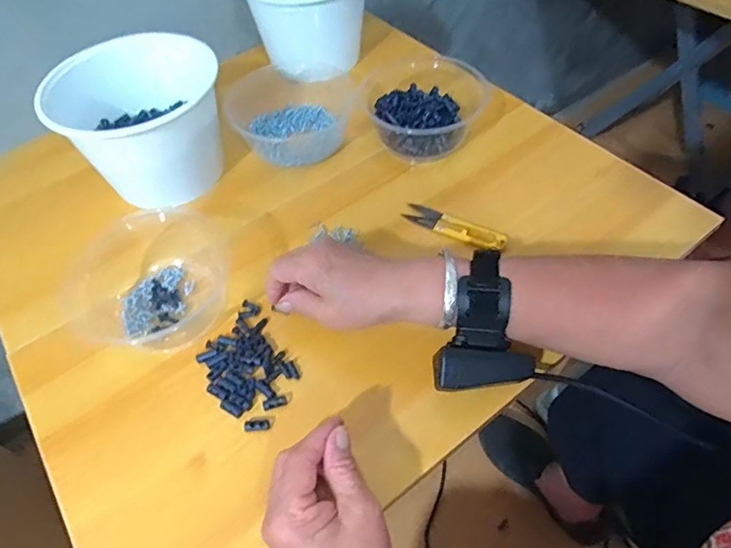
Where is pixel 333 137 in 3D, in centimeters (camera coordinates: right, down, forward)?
(-3.5, -15.0, 55.2)

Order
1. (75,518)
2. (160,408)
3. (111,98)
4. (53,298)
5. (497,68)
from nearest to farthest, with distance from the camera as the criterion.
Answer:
(75,518) → (160,408) → (53,298) → (111,98) → (497,68)

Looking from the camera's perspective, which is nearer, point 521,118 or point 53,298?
point 53,298

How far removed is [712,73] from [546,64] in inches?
11.95

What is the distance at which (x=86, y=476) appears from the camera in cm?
36.3

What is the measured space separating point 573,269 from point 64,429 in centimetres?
39.7

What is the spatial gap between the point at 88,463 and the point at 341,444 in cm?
19.9

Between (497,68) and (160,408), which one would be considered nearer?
(160,408)

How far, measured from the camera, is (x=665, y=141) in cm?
104.3

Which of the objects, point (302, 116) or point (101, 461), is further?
point (302, 116)

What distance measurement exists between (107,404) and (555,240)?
0.410 m

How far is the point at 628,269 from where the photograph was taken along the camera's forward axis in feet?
1.077

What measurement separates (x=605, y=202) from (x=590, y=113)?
69.9 cm

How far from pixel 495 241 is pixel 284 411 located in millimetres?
235

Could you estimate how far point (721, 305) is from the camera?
0.294 meters

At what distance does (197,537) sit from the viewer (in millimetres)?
339

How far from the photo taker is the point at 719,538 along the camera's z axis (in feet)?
0.841

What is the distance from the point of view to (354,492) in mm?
295

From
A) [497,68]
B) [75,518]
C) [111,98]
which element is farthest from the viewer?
[497,68]

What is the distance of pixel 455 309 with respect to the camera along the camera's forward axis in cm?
34.9

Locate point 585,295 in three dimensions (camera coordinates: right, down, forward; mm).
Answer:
(143, 14, 328)

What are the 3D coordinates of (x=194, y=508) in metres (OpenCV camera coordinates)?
(-0.119, 0.163, 0.350)

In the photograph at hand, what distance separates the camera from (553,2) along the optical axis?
35.42 inches
